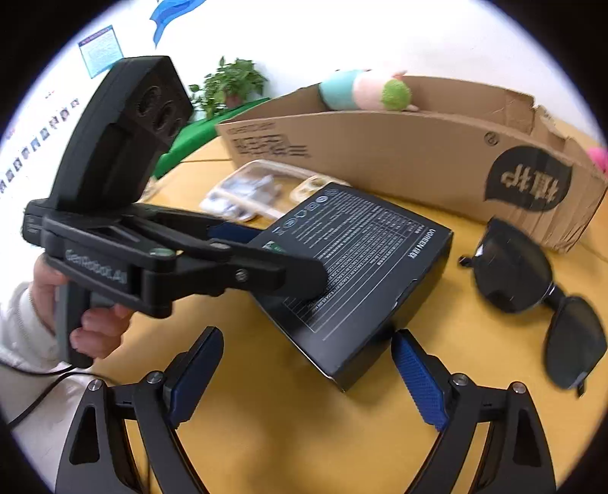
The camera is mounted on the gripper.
the spot at pixel 370,203 depth (from camera) (millimeters) = 139
far object the spot at pixel 222,136 vs the spot at pixel 332,385 = spot at pixel 222,136
the spot at pixel 410,279 depth from viewpoint (millimeters) = 100
the spot at pixel 377,76 or the spot at pixel 212,393 in front = spot at pixel 212,393
Euclidean distance the spot at pixel 212,393 to the spot at pixel 222,136 (millimeters) = 317
